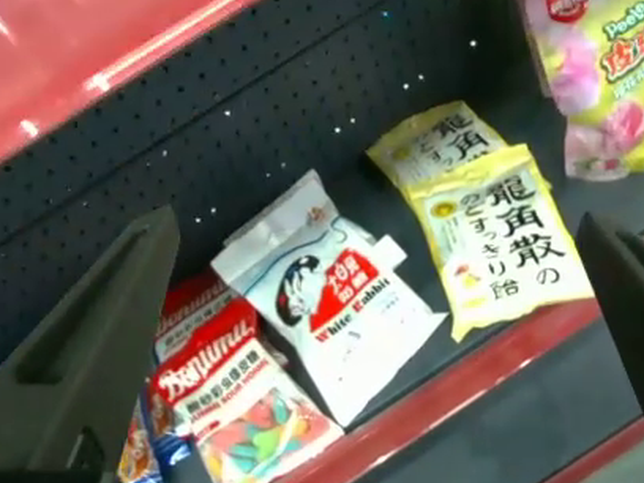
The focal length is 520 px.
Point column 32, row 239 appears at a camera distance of 22 inches.
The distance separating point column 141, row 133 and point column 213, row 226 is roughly 6 inches.
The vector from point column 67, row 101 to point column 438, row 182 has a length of 18 inches.
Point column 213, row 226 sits 25 inches from the camera.
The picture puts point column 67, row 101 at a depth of 6 inches.
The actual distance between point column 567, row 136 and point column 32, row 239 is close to 21 inches.
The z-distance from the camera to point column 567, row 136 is 20 inches.
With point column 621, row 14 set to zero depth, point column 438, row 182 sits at 6 inches.
